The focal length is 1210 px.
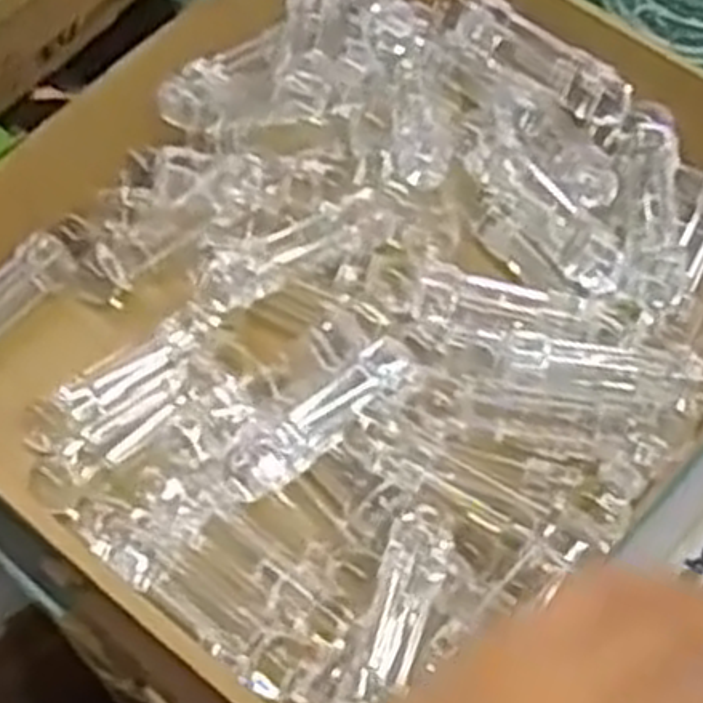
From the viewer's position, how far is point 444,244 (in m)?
0.503

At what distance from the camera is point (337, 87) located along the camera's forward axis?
0.509m

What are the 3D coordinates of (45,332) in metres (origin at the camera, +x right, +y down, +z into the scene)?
(-0.126, -0.007, 0.502)

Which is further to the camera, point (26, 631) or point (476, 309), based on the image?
point (26, 631)

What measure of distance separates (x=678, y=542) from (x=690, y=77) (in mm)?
187

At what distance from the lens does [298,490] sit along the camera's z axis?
0.447 metres

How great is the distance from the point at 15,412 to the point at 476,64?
247 mm

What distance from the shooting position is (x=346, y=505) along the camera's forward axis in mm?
445

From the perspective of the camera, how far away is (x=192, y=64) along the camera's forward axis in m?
0.527

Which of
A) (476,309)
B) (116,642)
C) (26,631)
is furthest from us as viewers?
(26,631)

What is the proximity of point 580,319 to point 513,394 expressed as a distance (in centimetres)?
4.0

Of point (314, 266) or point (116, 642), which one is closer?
point (116, 642)

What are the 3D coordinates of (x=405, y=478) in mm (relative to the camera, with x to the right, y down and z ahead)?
(19, 45, 426)

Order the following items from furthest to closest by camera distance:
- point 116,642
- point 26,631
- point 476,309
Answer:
point 26,631 → point 476,309 → point 116,642

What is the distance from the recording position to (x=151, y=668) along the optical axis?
16.79 inches

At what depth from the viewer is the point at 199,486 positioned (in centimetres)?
43.7

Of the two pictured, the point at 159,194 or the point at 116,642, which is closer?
the point at 116,642

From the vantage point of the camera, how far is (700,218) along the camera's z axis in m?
0.476

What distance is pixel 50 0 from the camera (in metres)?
0.557

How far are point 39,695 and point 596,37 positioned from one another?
0.404m

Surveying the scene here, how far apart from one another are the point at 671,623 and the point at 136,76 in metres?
0.339

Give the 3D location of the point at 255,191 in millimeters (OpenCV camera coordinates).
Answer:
(-38, -64, 493)

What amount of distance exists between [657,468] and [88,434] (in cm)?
21.3
